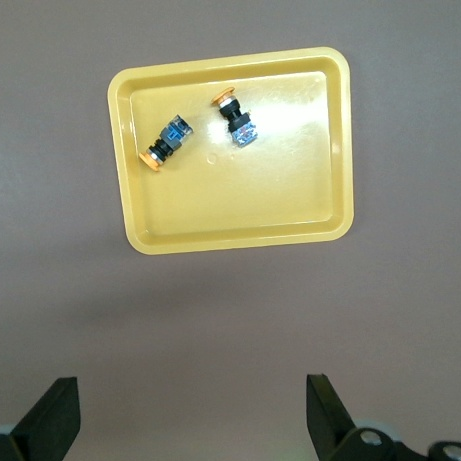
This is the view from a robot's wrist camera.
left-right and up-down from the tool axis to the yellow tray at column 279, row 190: Right: 10.6 centimeters, up: 8.7 centimeters
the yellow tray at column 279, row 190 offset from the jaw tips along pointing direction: 42.5 centimeters
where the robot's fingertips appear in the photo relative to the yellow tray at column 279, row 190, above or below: Below
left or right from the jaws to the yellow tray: Right
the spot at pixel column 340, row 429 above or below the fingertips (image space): Below
